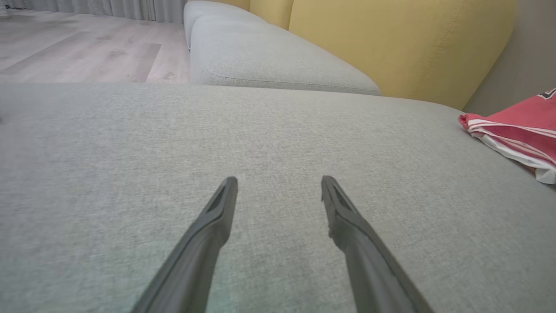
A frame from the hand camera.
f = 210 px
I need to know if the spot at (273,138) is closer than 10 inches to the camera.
Yes.
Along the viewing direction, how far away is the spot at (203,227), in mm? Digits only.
75
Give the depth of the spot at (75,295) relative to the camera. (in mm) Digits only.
88
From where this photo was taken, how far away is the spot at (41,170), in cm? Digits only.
13.2
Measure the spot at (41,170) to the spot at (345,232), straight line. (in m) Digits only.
0.190
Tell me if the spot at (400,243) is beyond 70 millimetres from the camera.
Yes.
